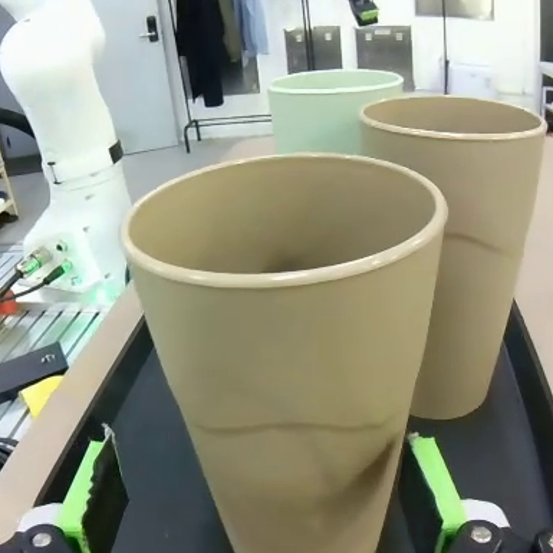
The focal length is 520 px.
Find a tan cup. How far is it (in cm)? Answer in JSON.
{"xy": [256, 234], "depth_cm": 18.1}
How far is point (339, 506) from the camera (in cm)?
15.2
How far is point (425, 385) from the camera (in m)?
0.258
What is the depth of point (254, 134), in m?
3.939
